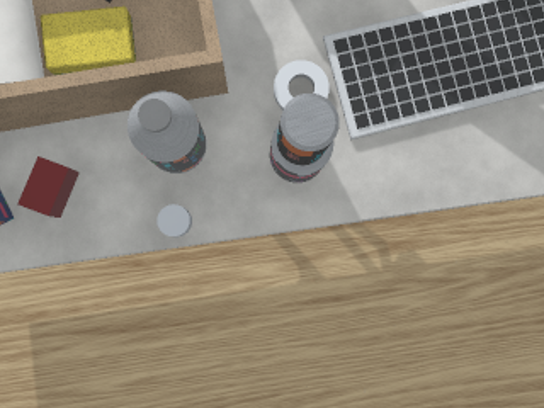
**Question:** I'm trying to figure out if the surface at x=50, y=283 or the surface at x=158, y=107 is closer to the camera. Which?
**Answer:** surface at x=158, y=107

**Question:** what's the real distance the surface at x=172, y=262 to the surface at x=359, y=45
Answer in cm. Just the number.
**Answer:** 82.9

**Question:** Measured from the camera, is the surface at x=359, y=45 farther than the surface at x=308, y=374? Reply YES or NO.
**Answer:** NO

